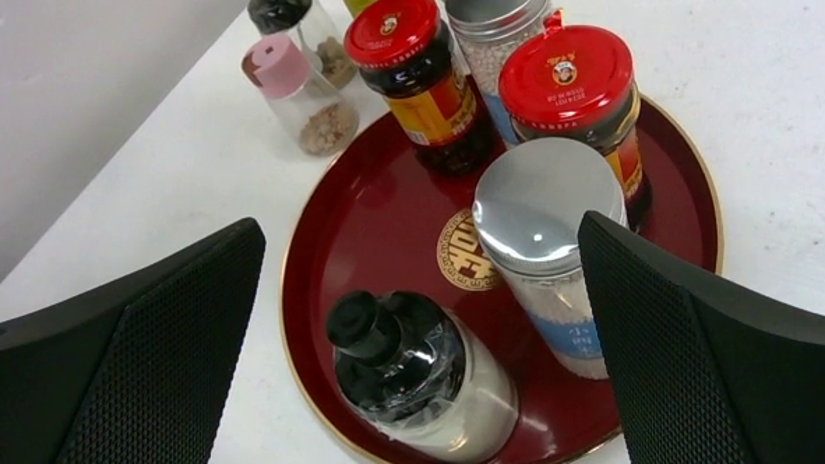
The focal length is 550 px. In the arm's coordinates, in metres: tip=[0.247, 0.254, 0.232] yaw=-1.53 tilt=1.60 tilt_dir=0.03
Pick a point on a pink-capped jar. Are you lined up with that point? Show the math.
Pink-capped jar: at (310, 108)
Going straight down, the gripper lands at: (576, 431)
Gap right in the image: about -0.173 m
Gap up in the image: about 0.263 m
Image right, in the arm's axes = (cos(yaw), sin(yaw)) = (cos(-1.53), sin(-1.53)) = (0.041, -0.999)
Image up, in the arm's axes = (-sin(yaw), cos(yaw)) = (0.999, 0.041)
Move = gap right * image right + gap up * image up = -0.173 * (0.041, -0.999) + 0.263 * (0.999, 0.041) = (0.256, 0.184) m
Goal = tip + move = (0.247, 0.254) + (0.256, 0.184) = (0.503, 0.438) m
Length of the move = sqrt(0.256^2 + 0.184^2) = 0.315 m
Lined up (within 0.02 m)? 0.315 >= 0.02, so no
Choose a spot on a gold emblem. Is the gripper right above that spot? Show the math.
Gold emblem: at (465, 263)
Going straight down, the gripper lands at: (576, 431)
Gap right in the image: about -0.057 m
Gap up in the image: about 0.114 m
Image right, in the arm's axes = (cos(yaw), sin(yaw)) = (cos(-1.53), sin(-1.53)) = (0.041, -0.999)
Image up, in the arm's axes = (-sin(yaw), cos(yaw)) = (0.999, 0.041)
Move = gap right * image right + gap up * image up = -0.057 * (0.041, -0.999) + 0.114 * (0.999, 0.041) = (0.112, 0.062) m
Goal = tip + move = (0.247, 0.254) + (0.112, 0.062) = (0.359, 0.316) m
Length of the move = sqrt(0.112^2 + 0.062^2) = 0.128 m
Lined up (within 0.02 m)? 0.128 >= 0.02, so no
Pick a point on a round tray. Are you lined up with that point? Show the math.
Round tray: at (381, 227)
Going straight down, the gripper lands at: (576, 431)
Gap right in the image: about -0.125 m
Gap up in the image: about 0.161 m
Image right, in the arm's axes = (cos(yaw), sin(yaw)) = (cos(-1.53), sin(-1.53)) = (0.041, -0.999)
Image up, in the arm's axes = (-sin(yaw), cos(yaw)) = (0.999, 0.041)
Move = gap right * image right + gap up * image up = -0.125 * (0.041, -0.999) + 0.161 * (0.999, 0.041) = (0.156, 0.131) m
Goal = tip + move = (0.247, 0.254) + (0.156, 0.131) = (0.403, 0.385) m
Length of the move = sqrt(0.156^2 + 0.131^2) = 0.204 m
Lined up (within 0.02 m)? 0.204 >= 0.02, so no
